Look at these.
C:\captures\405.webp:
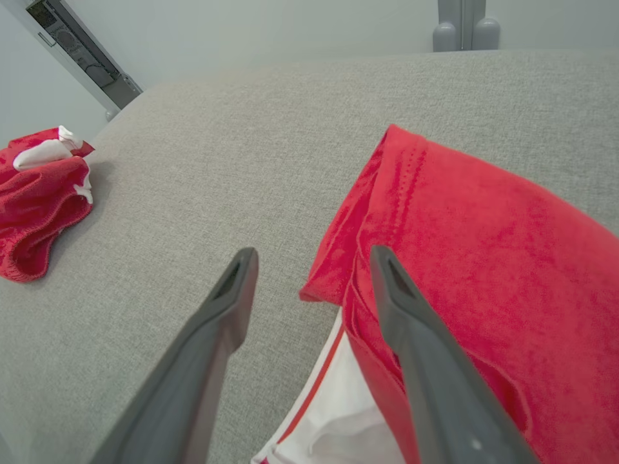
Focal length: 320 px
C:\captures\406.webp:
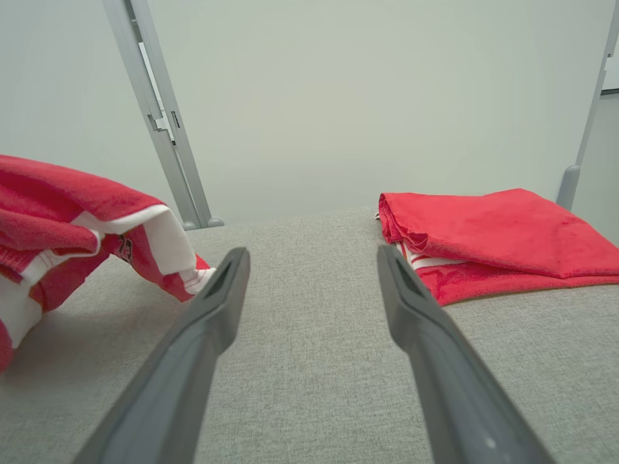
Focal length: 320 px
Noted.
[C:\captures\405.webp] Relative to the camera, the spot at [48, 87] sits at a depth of 729 millimeters.
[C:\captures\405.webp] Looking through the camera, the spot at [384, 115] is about 268 millimeters away.
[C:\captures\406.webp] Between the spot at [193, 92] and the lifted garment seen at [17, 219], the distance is 576 millimeters.
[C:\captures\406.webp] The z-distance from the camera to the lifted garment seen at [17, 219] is 170 millimeters.
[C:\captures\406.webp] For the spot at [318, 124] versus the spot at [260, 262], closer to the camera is the spot at [260, 262].
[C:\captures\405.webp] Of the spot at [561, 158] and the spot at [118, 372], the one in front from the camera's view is the spot at [561, 158].
